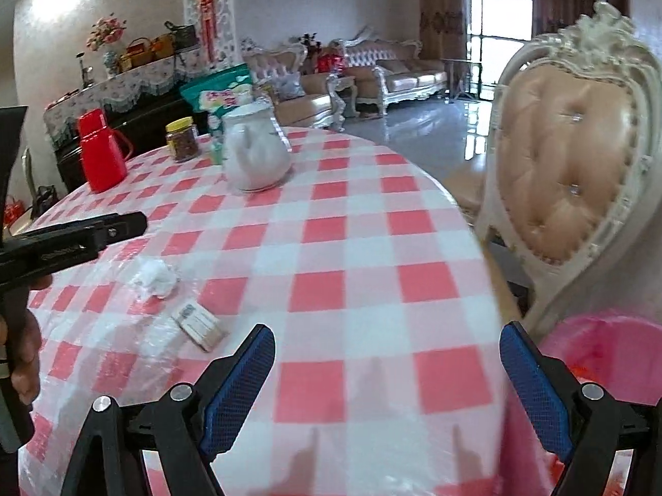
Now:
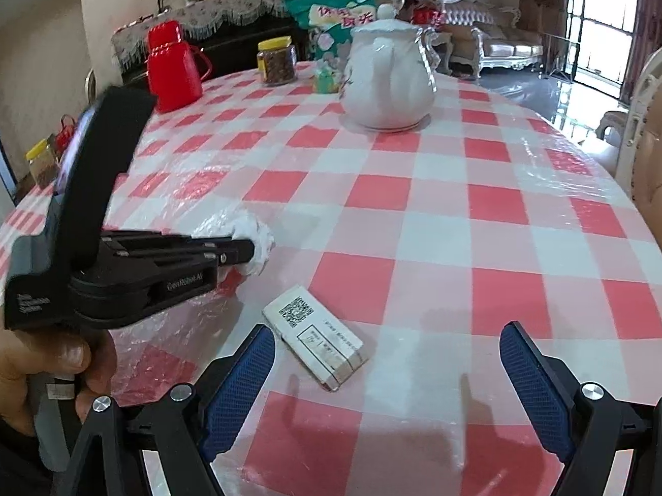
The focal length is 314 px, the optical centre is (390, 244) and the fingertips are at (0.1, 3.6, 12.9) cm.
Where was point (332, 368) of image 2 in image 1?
[203, 336]
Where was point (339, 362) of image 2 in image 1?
[206, 331]
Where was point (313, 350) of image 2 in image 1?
[194, 328]
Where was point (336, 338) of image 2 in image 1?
[205, 320]
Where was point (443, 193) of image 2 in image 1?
[290, 229]
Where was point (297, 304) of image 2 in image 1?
[188, 307]
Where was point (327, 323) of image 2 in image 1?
[202, 313]
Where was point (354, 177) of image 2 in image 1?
[231, 229]
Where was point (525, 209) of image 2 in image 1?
[348, 228]
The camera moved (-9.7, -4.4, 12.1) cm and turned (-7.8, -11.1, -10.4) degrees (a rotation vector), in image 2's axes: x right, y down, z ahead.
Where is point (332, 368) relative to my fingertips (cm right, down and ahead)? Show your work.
In image 1: (203, 336)
Lens distortion: large, but it has little effect on this depth
Without the rotation = (203, 336) rotated by (7.8, 11.1, 10.4) degrees = (273, 259)
Disparity in y = 259 − 368 = -109 px
Pixels from centre = 259 − 244 = 15 px
Depth = (focal length × move down − pixels from centre × move ahead) ÷ disparity = (314 × (-4.4) − 15 × 12.1) ÷ (-109) = (-1381.6 − 181.5) ÷ (-109) = -1563.1 ÷ (-109) = 14.3 cm
Right of the camera ≈ -2.8 cm
Down from the camera ≈ 6.1 cm
Offset = (right, down, depth) − fingertips = (-2.8, 6.1, 14.3) − (0.1, 3.6, 12.9) = (-2.9, 2.5, 1.4) cm
If I closed now, would that point be between the fingertips? no
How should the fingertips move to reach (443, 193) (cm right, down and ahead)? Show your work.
In image 1: (290, 229)
Lens distortion: too large to triangulate
Depth ≈ 29.2 cm
Right of the camera ≈ 5.1 cm
Down from the camera ≈ -4.9 cm
Offset = (right, down, depth) − fingertips = (5.1, -4.9, 29.2) − (0.1, 3.6, 12.9) = (5.0, -8.5, 16.3) cm
If I closed now, would that point be between the fingertips? no
